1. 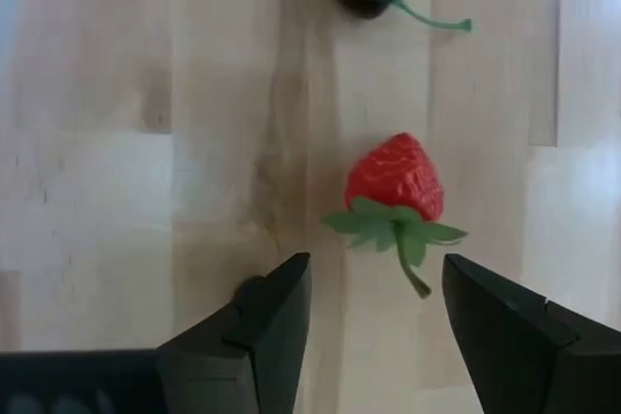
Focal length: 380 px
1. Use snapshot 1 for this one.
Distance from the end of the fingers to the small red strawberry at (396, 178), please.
28 mm
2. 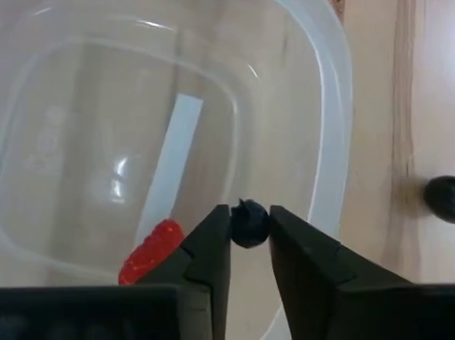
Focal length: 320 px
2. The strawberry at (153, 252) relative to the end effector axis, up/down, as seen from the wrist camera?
down: 19 mm
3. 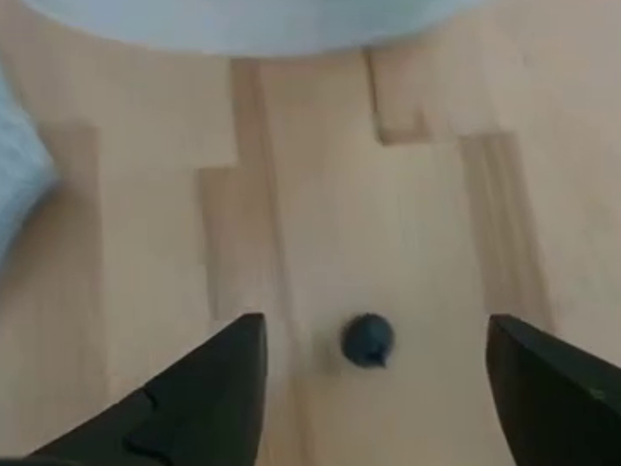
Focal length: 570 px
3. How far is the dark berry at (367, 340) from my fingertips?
53 mm
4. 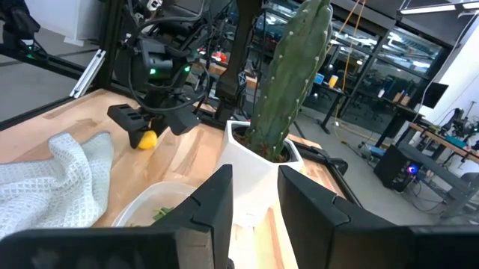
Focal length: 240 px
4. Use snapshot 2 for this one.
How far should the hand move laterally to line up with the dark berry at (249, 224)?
left: 3 mm
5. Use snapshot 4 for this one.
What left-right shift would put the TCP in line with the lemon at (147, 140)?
left: 192 mm
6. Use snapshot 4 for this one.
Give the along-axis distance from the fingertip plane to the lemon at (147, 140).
356 mm
